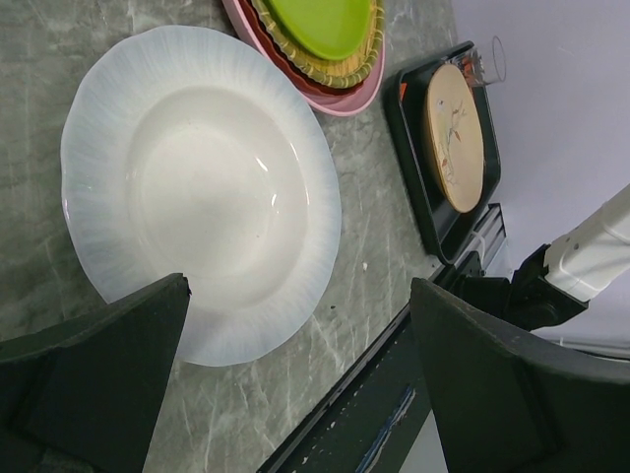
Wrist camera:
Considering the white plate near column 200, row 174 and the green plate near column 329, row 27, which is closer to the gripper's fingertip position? white plate
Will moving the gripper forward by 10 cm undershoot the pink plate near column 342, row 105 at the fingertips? Yes
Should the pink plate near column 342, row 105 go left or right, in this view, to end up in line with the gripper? left
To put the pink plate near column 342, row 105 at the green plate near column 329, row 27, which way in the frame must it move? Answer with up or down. up
